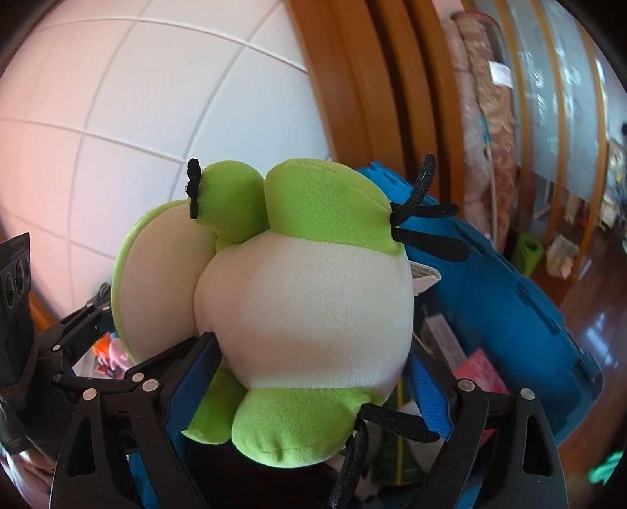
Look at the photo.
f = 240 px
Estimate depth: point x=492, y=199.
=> Around 0.747 metres
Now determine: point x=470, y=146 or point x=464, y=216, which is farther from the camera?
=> Point x=464, y=216
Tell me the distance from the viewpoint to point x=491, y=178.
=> Around 0.689 metres
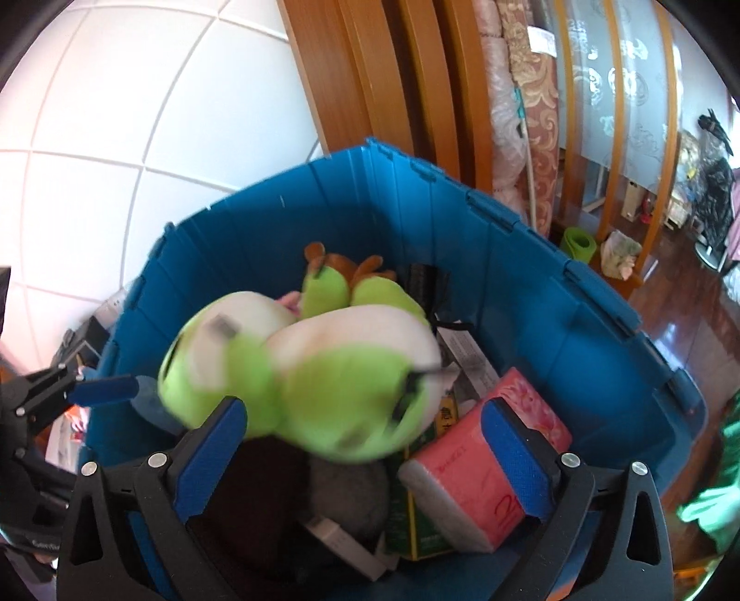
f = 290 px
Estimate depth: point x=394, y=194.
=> Around 0.383 metres
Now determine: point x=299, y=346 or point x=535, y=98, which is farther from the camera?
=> Point x=535, y=98
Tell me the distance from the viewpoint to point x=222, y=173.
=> Around 0.576 metres
